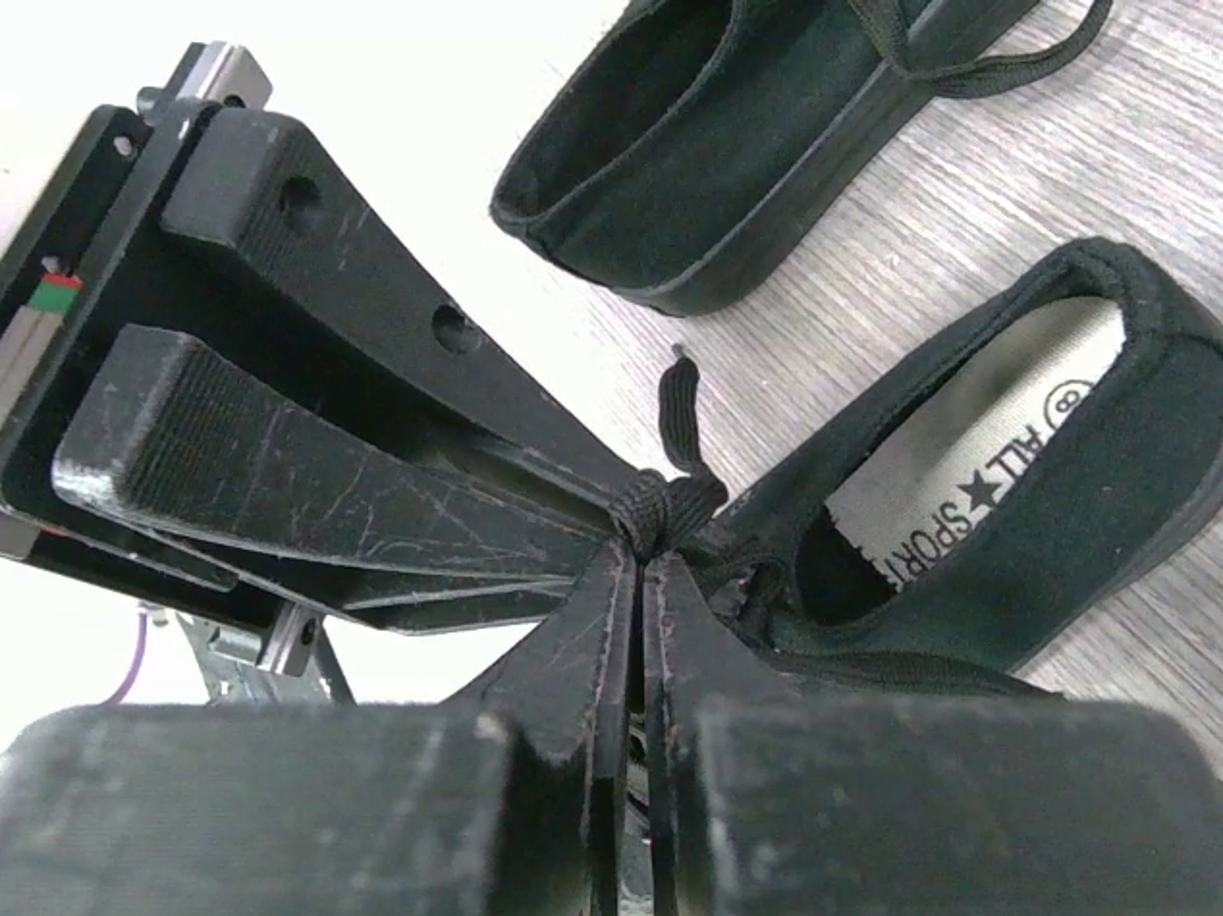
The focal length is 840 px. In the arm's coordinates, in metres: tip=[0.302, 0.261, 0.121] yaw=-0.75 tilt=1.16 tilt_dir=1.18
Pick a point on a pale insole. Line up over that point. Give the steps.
Pale insole: pixel (926, 486)
Spot straight below the gripper: (742, 565)
Offset right in the image: about 0.021 m
Offset up in the image: about 0.020 m
Image right, in the arm's axes = (cos(yaw), sin(yaw)) = (cos(-0.75), sin(-0.75)) = (0.732, -0.682)
Image up, in the arm's axes = (-sin(yaw), cos(yaw)) = (0.682, 0.732)
Move = offset right * image right + offset up * image up = 0.021 * (0.732, -0.682) + 0.020 * (0.682, 0.732) = (0.029, 0.000) m
Target = tip + move = (0.302, 0.261) + (0.029, 0.000) = (0.331, 0.261) m
Length of the move = sqrt(0.029^2 + 0.000^2) = 0.029 m
Lined up already (within 0.02 m)? 0.029 >= 0.02, so no
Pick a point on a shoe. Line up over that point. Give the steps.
Shoe: pixel (733, 101)
Spot straight below the gripper: (742, 565)
Offset right in the image: about -0.016 m
Offset up in the image: about 0.124 m
Image right, in the arm's axes = (cos(yaw), sin(yaw)) = (cos(-0.75), sin(-0.75)) = (0.732, -0.682)
Image up, in the arm's axes = (-sin(yaw), cos(yaw)) = (0.682, 0.732)
Move = offset right * image right + offset up * image up = -0.016 * (0.732, -0.682) + 0.124 * (0.682, 0.732) = (0.073, 0.102) m
Target = tip + move = (0.302, 0.261) + (0.073, 0.102) = (0.375, 0.363) m
Length of the move = sqrt(0.073^2 + 0.102^2) = 0.125 m
Lined up already (within 0.02 m)? 0.125 >= 0.02, so no
